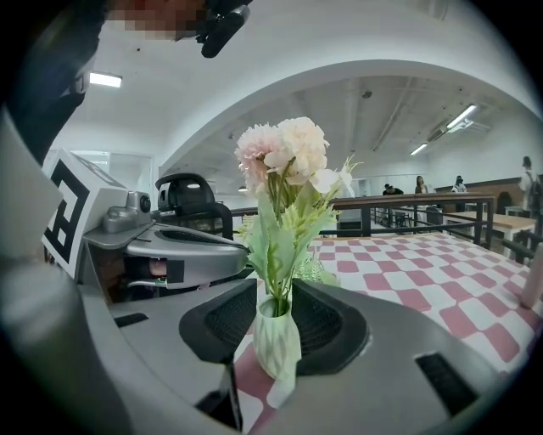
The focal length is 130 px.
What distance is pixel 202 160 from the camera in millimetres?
4329

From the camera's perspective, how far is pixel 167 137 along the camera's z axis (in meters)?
1.991

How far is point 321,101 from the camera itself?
7.292 feet

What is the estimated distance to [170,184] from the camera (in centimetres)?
45.7

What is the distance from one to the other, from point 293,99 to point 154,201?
11.990ft

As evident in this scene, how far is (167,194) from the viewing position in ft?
1.438

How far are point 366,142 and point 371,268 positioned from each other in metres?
5.352

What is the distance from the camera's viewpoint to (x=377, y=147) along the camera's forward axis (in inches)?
144.72

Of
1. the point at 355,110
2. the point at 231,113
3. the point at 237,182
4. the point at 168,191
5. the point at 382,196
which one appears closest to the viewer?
the point at 168,191

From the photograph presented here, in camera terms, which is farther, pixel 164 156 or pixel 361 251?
pixel 164 156

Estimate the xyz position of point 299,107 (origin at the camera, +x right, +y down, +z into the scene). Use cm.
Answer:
(64.5, -258.9, 246.3)

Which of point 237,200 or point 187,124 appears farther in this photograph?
point 237,200

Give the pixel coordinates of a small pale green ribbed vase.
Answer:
(276, 340)

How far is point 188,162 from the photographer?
4305mm

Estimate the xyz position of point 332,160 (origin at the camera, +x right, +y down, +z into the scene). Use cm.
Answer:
(244.3, -233.9, 475.4)

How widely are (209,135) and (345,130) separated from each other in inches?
153.29

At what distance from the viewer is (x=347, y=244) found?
563mm

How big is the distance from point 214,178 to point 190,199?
5.586m
